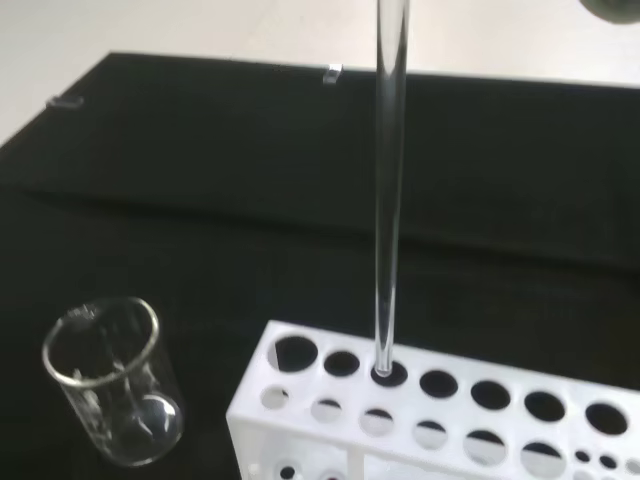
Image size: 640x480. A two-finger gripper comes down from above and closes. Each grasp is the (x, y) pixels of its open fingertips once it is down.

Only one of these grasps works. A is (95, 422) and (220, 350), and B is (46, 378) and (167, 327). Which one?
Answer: B

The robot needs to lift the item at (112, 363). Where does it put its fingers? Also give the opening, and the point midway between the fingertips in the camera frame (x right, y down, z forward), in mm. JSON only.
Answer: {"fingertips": [[40, 395], [177, 331]], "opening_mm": 90, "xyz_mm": [-136, 79, 398]}

